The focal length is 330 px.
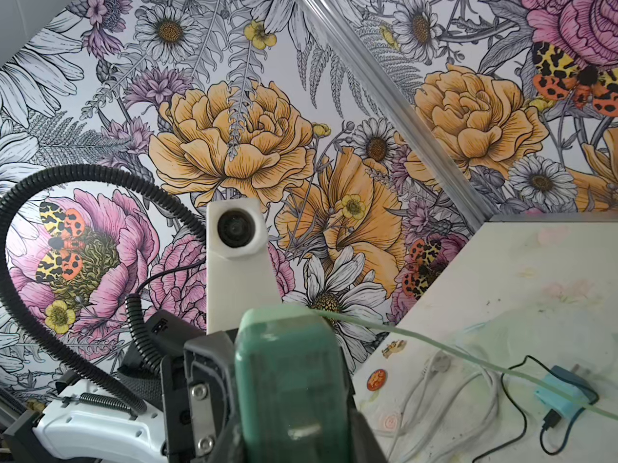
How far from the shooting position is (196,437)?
0.484ft

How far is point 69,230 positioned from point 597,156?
3.172 feet

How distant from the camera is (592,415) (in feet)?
1.219

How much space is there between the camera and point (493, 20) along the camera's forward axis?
1.686 ft

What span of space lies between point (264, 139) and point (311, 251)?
10.45 inches

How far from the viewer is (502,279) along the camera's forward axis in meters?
0.627

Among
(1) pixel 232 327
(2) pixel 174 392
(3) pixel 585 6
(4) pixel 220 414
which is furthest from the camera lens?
(3) pixel 585 6

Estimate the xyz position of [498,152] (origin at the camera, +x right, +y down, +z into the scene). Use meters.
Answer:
(0.387, -0.149, 0.692)

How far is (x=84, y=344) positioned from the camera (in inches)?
26.60

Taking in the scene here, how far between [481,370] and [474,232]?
449 mm

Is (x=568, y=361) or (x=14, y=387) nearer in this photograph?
(x=568, y=361)

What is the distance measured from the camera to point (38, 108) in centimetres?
63.8

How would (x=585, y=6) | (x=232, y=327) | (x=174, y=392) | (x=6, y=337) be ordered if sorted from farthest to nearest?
1. (x=6, y=337)
2. (x=585, y=6)
3. (x=232, y=327)
4. (x=174, y=392)

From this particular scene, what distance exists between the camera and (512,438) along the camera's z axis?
412 millimetres

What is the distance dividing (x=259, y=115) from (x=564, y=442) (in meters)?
0.716

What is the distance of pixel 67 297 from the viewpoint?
0.665 metres

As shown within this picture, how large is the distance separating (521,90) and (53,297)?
952 mm

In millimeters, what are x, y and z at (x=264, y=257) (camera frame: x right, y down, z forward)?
(-28, 16, 202)

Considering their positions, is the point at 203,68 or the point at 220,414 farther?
the point at 203,68

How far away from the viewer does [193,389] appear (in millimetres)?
152

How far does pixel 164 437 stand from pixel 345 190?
608 millimetres

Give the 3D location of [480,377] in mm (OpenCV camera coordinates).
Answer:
(263, 212, 506)

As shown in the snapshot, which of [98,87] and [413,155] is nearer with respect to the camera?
[98,87]
